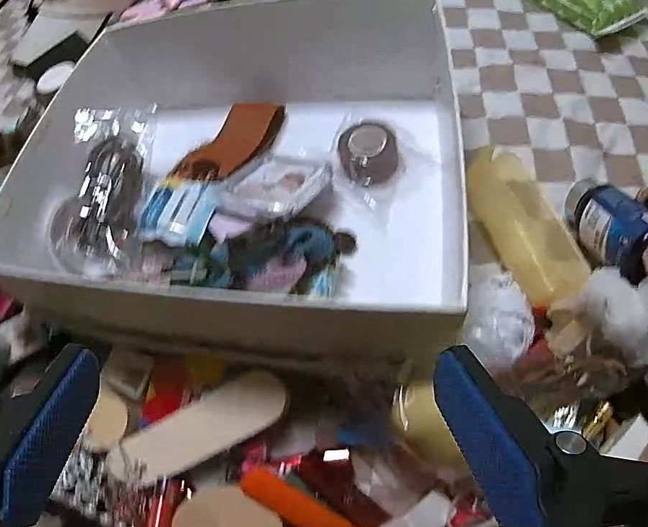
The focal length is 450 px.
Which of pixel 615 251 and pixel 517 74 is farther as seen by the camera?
pixel 517 74

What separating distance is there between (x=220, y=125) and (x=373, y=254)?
18.5 cm

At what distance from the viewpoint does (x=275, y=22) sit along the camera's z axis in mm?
306

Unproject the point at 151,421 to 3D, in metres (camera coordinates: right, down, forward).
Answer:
(-0.102, 0.098, 0.247)

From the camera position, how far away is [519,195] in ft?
0.97

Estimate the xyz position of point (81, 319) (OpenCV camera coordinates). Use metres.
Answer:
(-0.148, 0.037, 0.247)

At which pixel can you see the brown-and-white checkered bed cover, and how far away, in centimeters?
(626, 76), 34.9 centimeters

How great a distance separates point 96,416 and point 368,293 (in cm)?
19.2

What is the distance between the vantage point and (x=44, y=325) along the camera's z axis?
0.914 ft

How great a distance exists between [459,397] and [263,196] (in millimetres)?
217

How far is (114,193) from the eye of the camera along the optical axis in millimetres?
285

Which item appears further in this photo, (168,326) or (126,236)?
(126,236)

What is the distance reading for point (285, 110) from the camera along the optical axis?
37.5 cm

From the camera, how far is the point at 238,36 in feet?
1.05

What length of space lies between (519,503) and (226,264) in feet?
0.66

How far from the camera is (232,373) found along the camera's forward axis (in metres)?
0.25

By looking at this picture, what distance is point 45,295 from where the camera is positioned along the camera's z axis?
0.718ft

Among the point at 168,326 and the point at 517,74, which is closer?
the point at 168,326
